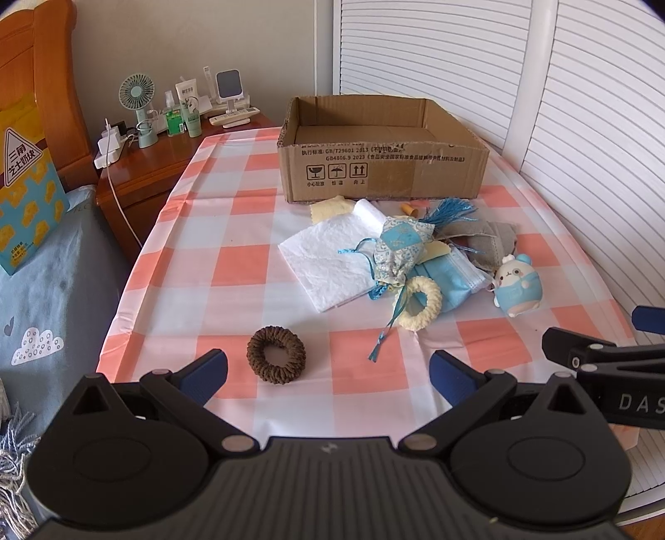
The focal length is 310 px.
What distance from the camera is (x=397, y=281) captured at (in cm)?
24.6

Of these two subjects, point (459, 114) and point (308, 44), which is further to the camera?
point (308, 44)

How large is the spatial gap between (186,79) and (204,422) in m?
1.070

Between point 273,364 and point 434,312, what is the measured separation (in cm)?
13.0

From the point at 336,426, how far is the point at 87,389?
0.165m

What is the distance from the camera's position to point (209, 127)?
0.727 metres

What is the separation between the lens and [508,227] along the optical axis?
0.317 meters

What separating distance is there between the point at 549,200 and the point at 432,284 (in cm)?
41.4

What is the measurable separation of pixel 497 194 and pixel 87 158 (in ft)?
3.026

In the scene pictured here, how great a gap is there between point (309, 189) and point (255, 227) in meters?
0.077

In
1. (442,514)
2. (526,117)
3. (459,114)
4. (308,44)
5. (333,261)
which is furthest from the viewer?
(308,44)

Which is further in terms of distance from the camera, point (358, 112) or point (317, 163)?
point (358, 112)

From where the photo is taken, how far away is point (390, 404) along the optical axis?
206 millimetres

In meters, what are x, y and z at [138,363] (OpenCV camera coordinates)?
(-0.164, 0.072, 0.223)

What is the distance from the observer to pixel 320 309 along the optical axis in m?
0.263

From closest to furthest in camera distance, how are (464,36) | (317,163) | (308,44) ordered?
(317,163), (464,36), (308,44)

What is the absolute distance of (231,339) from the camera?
0.808 ft

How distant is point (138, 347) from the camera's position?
0.769 ft

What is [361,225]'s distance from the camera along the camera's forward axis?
1.059ft

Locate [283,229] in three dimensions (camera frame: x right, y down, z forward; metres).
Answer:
(-0.051, -0.056, 0.341)

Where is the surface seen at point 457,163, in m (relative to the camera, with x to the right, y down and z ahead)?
(0.154, -0.139, 0.331)

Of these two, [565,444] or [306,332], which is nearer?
[565,444]

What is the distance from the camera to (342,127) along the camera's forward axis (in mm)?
517
